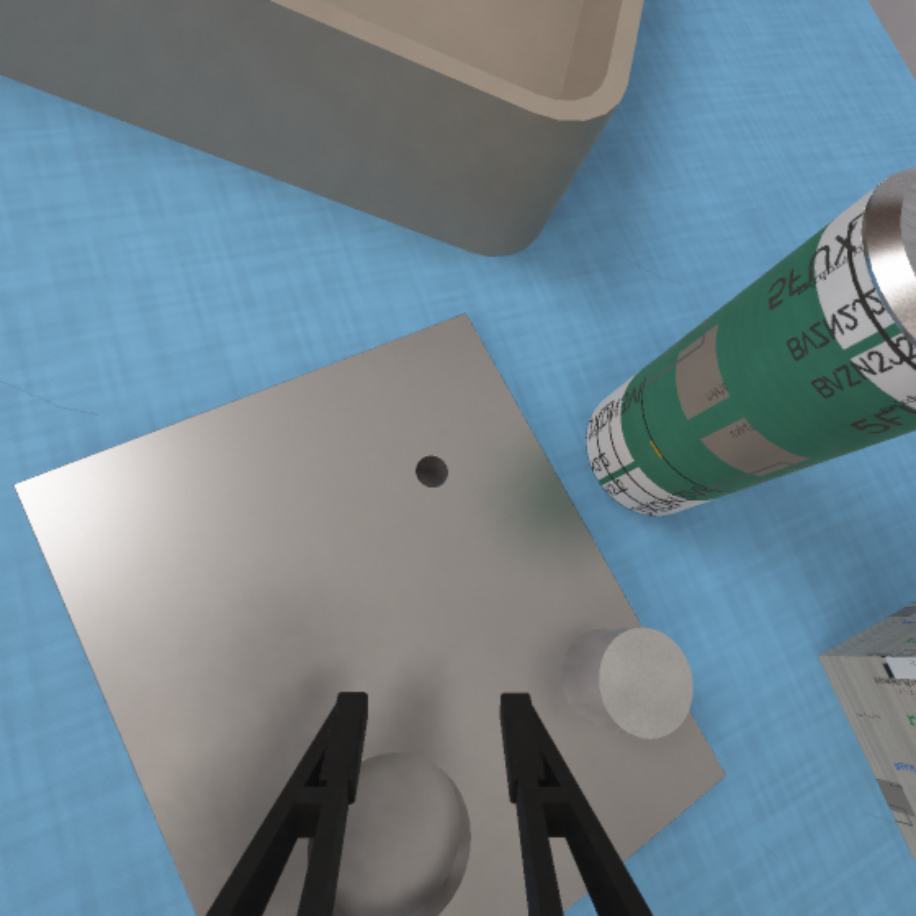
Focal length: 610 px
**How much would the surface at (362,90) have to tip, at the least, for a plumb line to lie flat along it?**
Approximately 0°

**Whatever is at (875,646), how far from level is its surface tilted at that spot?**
Approximately 90°

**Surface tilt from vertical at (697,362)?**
Approximately 0°

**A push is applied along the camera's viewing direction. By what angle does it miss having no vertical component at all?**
Approximately 68°

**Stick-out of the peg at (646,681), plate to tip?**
Approximately 2.6 centimeters

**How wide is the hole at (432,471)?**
Approximately 1.1 centimeters

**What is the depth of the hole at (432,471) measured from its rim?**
Approximately 1.6 centimeters

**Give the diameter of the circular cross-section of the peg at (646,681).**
Approximately 3.0 centimeters

